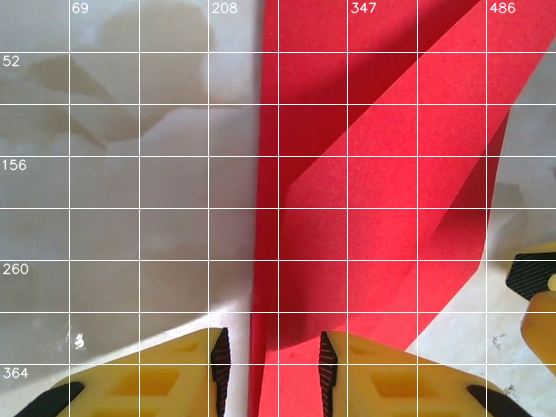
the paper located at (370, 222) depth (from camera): 10.1 centimeters
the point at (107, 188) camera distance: 8.6 centimeters
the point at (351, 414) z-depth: 6.3 centimeters
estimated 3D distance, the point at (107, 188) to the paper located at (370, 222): 6.9 centimeters
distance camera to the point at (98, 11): 7.6 centimeters
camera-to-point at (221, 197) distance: 9.7 centimeters
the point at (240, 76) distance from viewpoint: 9.0 centimeters
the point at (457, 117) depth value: 10.0 centimeters
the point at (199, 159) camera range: 9.2 centimeters
